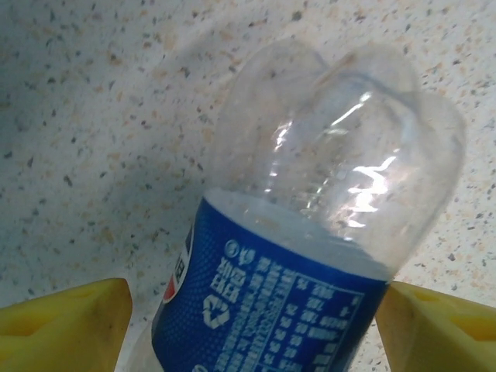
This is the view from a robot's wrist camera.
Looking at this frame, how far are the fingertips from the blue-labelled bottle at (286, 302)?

Looks like 1.4 in.

